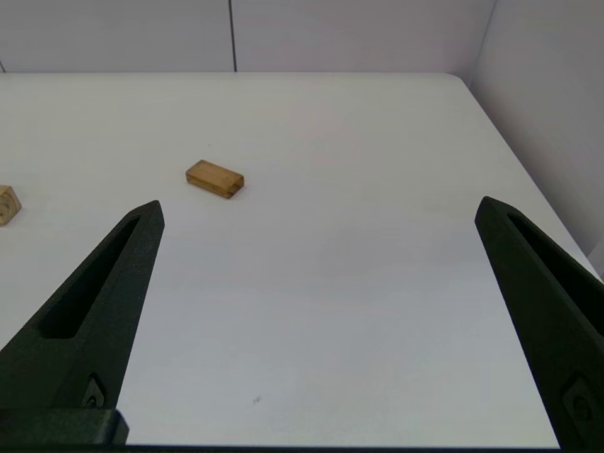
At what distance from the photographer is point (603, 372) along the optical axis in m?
0.07

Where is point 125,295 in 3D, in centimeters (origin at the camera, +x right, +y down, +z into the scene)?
(-4.1, 1.6, 9.1)

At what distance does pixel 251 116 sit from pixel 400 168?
224mm

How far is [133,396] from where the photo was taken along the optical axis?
10.73 inches

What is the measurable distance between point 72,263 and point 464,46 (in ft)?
2.13

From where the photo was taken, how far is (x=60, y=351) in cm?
6.9

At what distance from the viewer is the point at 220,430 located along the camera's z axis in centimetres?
25.8

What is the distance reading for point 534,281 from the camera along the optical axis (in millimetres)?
97

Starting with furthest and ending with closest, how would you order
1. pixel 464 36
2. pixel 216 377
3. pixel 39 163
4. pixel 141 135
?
pixel 464 36
pixel 141 135
pixel 39 163
pixel 216 377

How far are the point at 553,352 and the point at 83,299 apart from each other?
0.10 metres

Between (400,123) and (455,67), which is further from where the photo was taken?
(455,67)

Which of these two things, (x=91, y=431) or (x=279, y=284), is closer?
(x=91, y=431)

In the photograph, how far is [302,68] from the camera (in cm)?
68.2

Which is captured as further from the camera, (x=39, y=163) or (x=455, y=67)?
(x=455, y=67)

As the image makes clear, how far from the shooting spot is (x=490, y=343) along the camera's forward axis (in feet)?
1.03

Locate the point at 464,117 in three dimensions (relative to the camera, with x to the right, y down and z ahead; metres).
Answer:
(0.225, -0.151, 0.578)

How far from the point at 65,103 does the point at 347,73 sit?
1.472 ft

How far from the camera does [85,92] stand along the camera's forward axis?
0.62m

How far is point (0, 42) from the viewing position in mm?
634

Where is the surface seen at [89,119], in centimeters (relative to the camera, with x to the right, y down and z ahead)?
(-30.1, -15.2, 55.7)

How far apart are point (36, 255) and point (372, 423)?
12.89 inches

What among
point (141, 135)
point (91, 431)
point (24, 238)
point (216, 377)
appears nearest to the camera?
point (91, 431)

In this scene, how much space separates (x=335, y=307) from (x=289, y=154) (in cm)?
23.1
